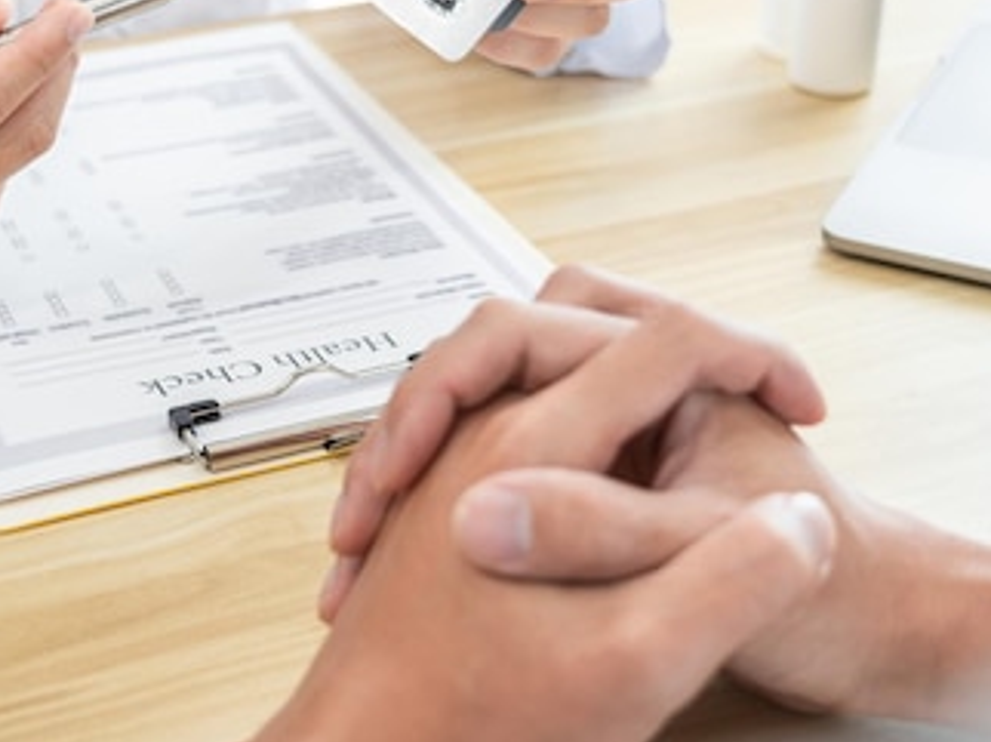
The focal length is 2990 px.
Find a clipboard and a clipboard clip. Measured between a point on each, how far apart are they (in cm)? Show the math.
Clipboard: pixel (189, 281), depth ≈ 98.6 cm
Clipboard clip: pixel (272, 441), depth ≈ 89.9 cm
Difference across the image ≈ 5.5 cm
Depth difference = 98.6 - 89.9 = 8.7 cm
Total distance = sqrt(difference across the image^2 + depth difference^2) = sqrt(5.5^2 + 8.7^2) = 10.3 cm
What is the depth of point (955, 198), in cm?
101.9
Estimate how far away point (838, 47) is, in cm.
110.5
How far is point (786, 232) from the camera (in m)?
1.02
